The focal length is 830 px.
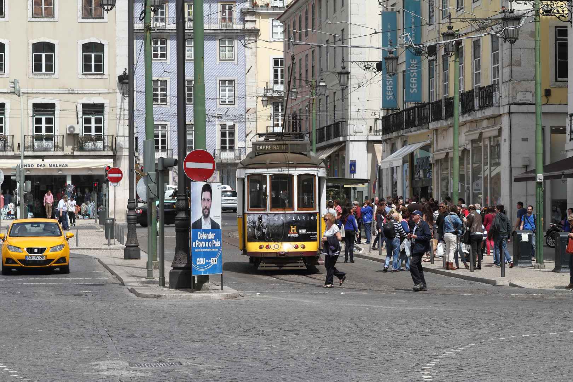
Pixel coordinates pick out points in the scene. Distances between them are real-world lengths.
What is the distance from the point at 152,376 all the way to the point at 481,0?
29697 millimetres

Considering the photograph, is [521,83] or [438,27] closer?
[521,83]

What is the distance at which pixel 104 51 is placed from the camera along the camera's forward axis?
4928 cm

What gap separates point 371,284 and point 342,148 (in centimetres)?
3691

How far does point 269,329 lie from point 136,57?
191 feet

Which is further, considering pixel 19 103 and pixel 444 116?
pixel 19 103

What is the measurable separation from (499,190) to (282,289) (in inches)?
750

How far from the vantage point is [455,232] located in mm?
21375

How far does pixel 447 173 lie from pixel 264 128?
37.0 metres

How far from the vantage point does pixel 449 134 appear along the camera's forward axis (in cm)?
3775

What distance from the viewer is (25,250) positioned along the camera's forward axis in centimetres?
1986

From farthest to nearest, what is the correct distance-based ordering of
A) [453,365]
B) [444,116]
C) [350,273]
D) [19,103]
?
[19,103], [444,116], [350,273], [453,365]

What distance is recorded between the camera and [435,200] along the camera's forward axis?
3406 centimetres

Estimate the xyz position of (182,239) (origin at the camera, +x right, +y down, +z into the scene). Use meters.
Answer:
(-1.94, 0.90, 15.41)

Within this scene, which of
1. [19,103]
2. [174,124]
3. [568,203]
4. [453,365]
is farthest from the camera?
[174,124]

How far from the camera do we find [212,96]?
238ft

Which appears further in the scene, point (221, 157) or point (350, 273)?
point (221, 157)

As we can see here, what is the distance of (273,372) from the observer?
781cm

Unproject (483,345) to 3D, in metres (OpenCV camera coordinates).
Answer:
(2.22, 1.74, 9.32)

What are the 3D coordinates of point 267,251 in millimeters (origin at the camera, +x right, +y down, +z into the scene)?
(-465, 1489, 20312)

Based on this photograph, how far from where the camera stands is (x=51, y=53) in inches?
1937

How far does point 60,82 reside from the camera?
1939 inches

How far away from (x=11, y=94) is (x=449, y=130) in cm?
2649
